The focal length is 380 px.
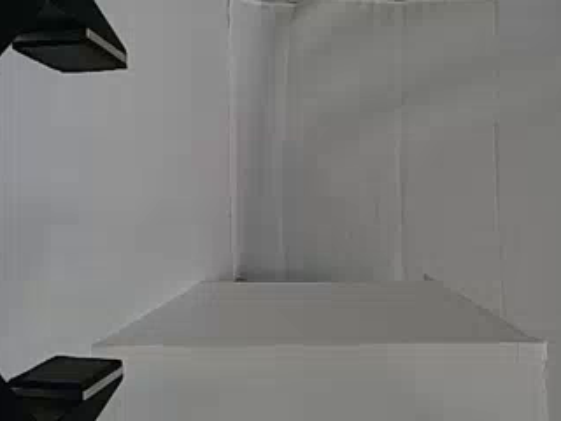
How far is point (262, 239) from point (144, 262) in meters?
0.460

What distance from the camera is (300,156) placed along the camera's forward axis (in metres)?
0.919

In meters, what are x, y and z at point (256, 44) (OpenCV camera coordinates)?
(-0.056, -0.401, 0.922)

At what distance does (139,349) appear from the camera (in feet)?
1.145

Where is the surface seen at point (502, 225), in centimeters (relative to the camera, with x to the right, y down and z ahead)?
(53.5, 3.6, 87.1)

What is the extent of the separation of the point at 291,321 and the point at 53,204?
9.68 inches

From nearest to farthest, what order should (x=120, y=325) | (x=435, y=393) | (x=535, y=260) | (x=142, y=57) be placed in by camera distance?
(x=435, y=393)
(x=120, y=325)
(x=142, y=57)
(x=535, y=260)

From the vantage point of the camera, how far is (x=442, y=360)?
31.7 centimetres

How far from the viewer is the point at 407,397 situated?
1.051ft

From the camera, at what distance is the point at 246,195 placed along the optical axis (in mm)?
902

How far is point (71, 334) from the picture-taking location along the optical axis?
0.331 m

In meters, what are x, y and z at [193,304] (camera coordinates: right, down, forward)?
(-0.111, 0.122, 0.499)

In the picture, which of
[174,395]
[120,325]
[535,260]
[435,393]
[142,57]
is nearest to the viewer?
[435,393]

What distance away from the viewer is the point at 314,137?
91.7 centimetres

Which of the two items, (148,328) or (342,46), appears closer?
(148,328)

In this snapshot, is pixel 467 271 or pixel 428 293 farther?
pixel 467 271

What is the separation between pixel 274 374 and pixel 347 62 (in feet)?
2.586

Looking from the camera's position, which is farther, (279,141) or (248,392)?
(279,141)

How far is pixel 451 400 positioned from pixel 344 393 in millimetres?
93

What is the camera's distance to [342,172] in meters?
0.909

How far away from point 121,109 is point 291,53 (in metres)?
0.607

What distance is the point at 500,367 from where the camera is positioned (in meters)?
0.311

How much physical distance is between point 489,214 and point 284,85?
0.588m
